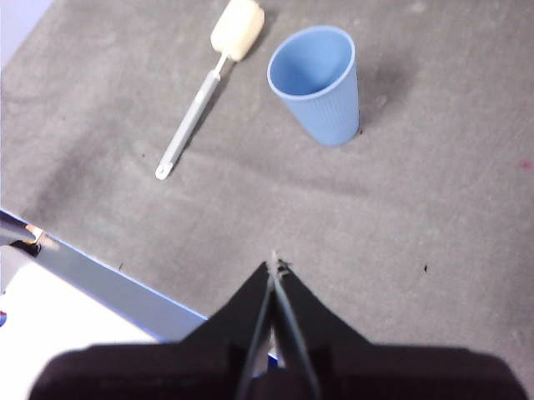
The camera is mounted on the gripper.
1. sideways offset the ribbed blue plastic cup vs gripper
[1] 4.1 cm left
[2] 4.1 cm right
2
2. sideways offset the handle vs gripper
[1] 12.7 cm right
[2] 12.7 cm left
2
3. How should the TCP move vertically in its camera image, up or down, to point straight at the ribbed blue plastic cup?
[1] down
[2] up
2
4. How far does the arm still need to advance before the fingertips are even with the handle?
[1] 9.2 cm
[2] 18.6 cm
[3] 37.5 cm
3
